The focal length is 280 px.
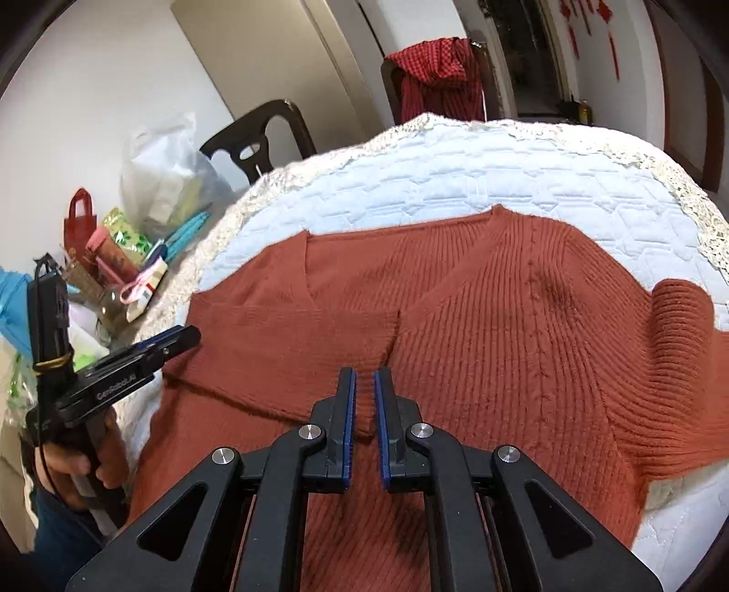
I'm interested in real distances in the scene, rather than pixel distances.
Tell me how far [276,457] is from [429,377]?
0.09m

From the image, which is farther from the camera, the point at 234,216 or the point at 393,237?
the point at 234,216

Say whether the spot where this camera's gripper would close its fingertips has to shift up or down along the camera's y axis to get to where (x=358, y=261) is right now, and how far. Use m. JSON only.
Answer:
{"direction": "up", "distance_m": 0.072}

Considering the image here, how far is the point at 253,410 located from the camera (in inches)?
6.33

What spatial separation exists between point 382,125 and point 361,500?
1.06 metres

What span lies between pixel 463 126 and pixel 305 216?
276 millimetres

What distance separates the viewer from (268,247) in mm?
281

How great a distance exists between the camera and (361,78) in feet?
2.38

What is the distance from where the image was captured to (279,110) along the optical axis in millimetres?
598

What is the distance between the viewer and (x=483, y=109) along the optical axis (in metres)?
0.65

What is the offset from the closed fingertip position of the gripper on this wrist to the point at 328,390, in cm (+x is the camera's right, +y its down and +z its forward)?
(-2.0, 0.9, 2.0)

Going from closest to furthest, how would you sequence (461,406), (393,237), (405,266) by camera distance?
(461,406), (405,266), (393,237)

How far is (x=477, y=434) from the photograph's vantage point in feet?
0.35

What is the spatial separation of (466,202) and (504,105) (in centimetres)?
301.8

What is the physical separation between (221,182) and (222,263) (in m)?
0.55

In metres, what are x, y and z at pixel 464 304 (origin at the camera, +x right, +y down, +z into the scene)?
(0.059, -0.001, 0.155)

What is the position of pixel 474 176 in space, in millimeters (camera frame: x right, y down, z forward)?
(116, -133, 249)

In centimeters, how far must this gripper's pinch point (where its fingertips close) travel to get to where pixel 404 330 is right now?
4.5

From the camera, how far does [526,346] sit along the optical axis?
12.4 centimetres

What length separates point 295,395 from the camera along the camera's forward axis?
154 millimetres

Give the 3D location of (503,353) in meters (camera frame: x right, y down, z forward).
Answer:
(0.072, 0.024, 0.128)

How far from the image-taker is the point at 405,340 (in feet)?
0.51

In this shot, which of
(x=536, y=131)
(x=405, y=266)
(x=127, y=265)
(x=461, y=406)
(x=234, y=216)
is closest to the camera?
(x=461, y=406)

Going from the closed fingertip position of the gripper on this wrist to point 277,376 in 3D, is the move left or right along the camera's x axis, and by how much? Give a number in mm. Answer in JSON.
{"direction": "left", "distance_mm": 55}

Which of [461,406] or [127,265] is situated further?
[127,265]

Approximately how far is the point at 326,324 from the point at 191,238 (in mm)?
557
